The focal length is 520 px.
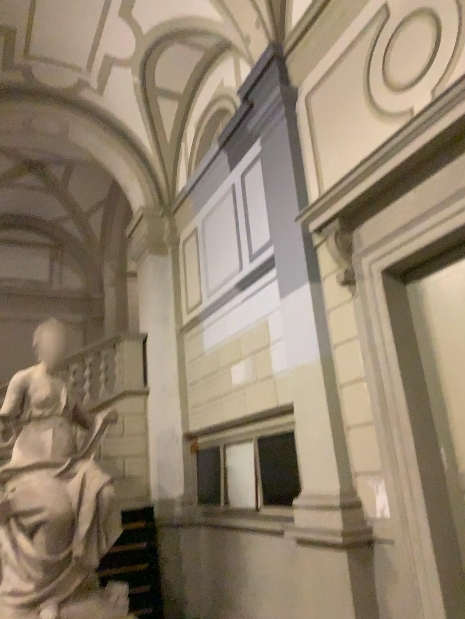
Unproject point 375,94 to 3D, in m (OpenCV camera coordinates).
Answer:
(1.20, -1.75, 4.32)

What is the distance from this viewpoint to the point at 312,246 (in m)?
4.95

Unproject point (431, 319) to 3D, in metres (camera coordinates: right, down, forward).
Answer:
(1.55, 0.13, 4.03)

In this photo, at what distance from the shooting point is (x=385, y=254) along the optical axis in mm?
4156

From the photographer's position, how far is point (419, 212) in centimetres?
385

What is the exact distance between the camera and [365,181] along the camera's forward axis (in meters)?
4.10

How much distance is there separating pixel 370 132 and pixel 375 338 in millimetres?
1717

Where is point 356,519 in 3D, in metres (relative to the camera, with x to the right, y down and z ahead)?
(1.00, 1.75, 4.17)

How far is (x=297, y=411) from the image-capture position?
4.79 meters

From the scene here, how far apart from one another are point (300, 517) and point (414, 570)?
3.53ft

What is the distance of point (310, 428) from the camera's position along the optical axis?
468 cm

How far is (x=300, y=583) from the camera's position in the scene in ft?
15.0

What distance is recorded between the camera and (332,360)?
4.62 metres

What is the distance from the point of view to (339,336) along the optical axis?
15.0 ft

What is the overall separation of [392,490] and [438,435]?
54 cm

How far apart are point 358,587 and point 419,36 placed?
14.1 ft
